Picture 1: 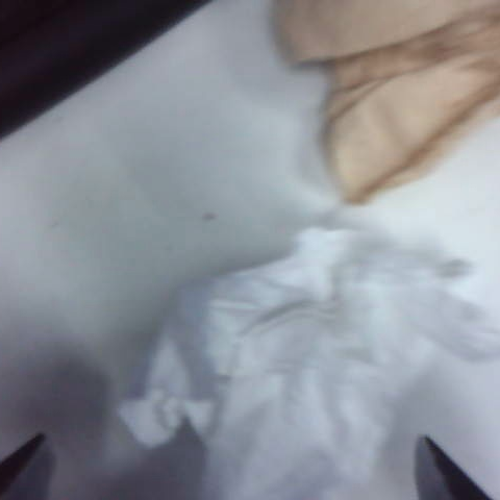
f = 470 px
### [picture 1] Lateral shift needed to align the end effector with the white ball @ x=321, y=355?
right: 2.1 centimeters

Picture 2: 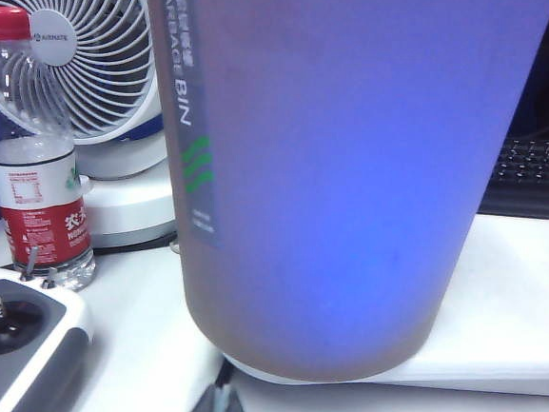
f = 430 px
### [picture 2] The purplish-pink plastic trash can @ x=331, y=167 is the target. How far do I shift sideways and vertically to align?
right: 3.5 centimeters / up: 1.5 centimeters

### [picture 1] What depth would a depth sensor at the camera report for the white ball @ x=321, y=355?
13.5 centimeters

